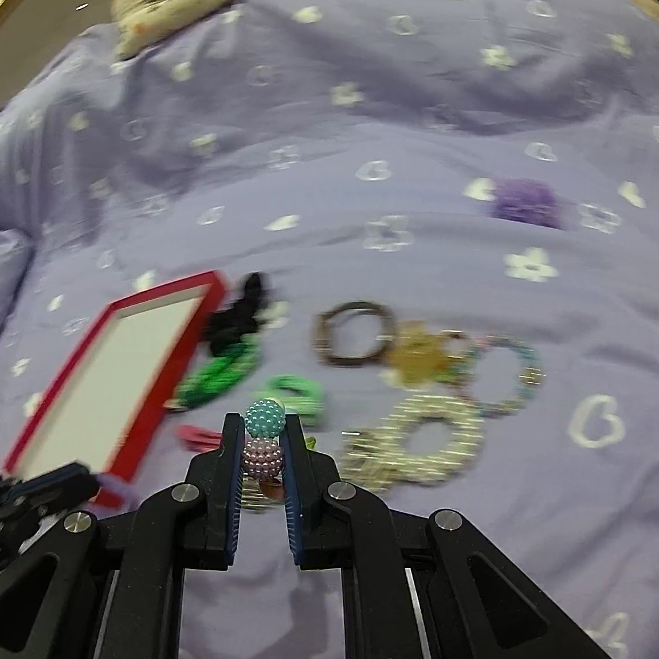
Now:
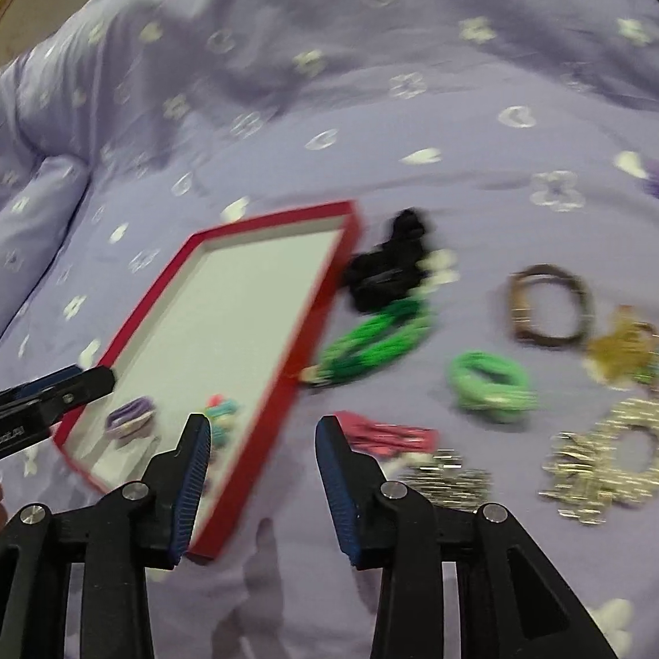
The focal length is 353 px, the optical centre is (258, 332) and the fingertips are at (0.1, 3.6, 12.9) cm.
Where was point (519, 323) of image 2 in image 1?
[319, 350]
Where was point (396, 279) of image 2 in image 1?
[238, 329]
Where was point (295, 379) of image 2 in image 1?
[162, 407]
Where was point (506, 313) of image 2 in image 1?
[318, 344]
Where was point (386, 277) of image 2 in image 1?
[232, 328]
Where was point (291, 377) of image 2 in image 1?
[160, 406]
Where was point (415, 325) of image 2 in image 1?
[245, 361]
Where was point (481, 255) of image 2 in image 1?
[309, 301]
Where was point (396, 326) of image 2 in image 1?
[231, 364]
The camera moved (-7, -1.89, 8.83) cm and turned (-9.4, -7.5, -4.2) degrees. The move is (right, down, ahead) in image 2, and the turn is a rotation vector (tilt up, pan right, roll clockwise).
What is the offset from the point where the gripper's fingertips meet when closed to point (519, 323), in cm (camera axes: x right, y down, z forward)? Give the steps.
Match in image 1: (319, 350)
Lens distortion: too large to triangulate
Estimated depth ≈ 16.6 cm
Right of the camera ≈ 15.4 cm
Down from the camera ≈ -0.6 cm
Offset = (right, down, depth) - fingertips = (15.4, -0.6, 16.6) - (0.1, 3.6, 12.9) = (15.3, -4.2, 3.7) cm
Between the fingers? no
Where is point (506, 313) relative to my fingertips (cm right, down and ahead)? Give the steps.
Match in image 1: (318, 344)
Lens distortion: too large to triangulate
Estimated depth ≈ 18.2 cm
Right of the camera ≈ 15.6 cm
Down from the camera ≈ -1.2 cm
Offset = (right, down, depth) - fingertips = (15.6, -1.2, 18.2) - (0.1, 3.6, 12.9) = (15.5, -4.8, 5.3) cm
Between the fingers? no
